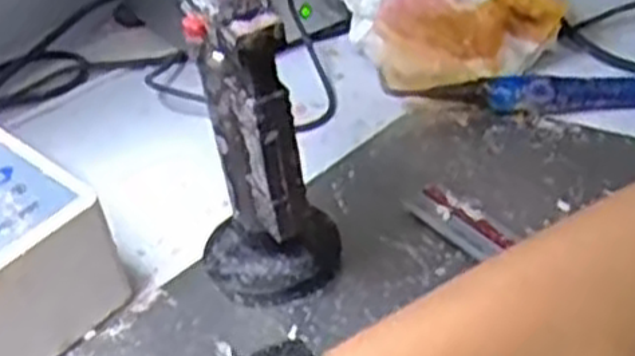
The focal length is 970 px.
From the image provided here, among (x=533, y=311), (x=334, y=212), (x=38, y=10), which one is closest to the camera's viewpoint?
(x=533, y=311)

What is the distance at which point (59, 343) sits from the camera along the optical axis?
1.306ft

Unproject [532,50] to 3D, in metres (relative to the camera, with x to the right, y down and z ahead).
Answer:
(0.118, -0.070, 0.532)

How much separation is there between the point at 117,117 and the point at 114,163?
0.045 meters

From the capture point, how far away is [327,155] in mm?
494

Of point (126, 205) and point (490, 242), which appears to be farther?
point (126, 205)

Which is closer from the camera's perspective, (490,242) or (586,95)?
(490,242)

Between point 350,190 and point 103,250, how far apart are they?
124mm

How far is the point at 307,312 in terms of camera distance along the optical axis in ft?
1.314

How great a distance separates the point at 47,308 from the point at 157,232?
81 millimetres

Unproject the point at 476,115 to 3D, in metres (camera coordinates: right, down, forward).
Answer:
(0.083, -0.032, 0.503)

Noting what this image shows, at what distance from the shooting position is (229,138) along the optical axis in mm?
381

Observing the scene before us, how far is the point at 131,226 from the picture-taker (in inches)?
18.36

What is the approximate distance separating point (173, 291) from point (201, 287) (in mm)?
13

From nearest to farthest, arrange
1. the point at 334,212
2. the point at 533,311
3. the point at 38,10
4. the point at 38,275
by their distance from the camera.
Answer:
the point at 533,311
the point at 38,275
the point at 334,212
the point at 38,10

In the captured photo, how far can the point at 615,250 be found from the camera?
24.4 centimetres

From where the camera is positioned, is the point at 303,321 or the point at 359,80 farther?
the point at 359,80

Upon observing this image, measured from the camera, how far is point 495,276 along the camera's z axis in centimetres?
24.3

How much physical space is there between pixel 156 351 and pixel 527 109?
0.744ft

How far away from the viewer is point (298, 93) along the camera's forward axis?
54.3 cm

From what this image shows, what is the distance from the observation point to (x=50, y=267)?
382 mm

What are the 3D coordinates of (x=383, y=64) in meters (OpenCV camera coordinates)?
(0.036, -0.062, 0.527)

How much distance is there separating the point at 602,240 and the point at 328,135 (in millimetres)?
270
